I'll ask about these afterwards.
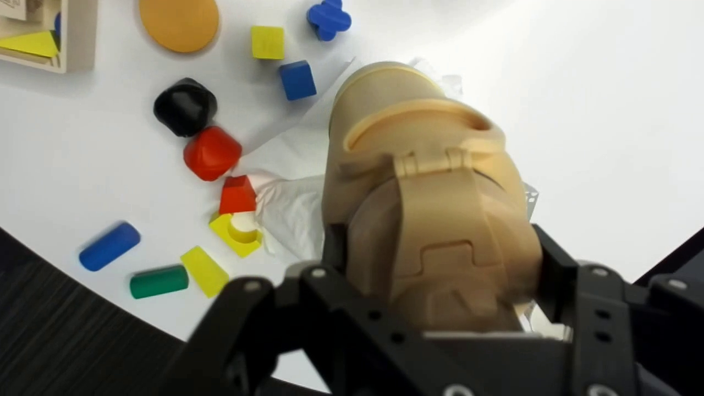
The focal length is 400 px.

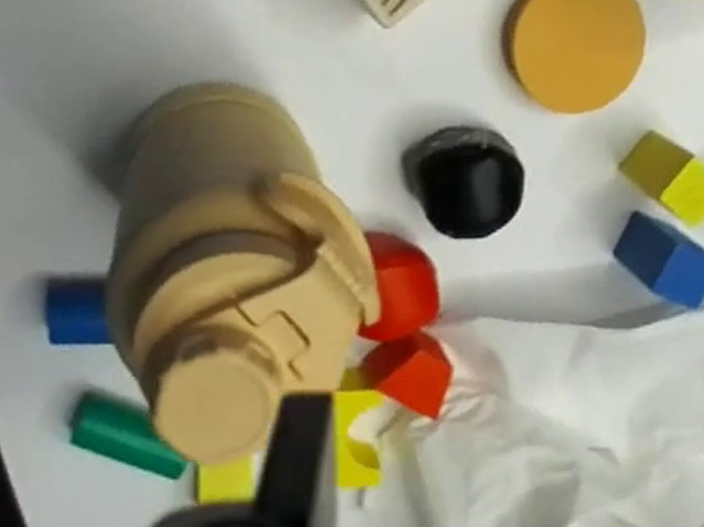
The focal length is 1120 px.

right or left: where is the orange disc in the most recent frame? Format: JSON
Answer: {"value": "right"}
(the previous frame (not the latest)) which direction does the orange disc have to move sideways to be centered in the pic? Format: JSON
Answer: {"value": "right"}
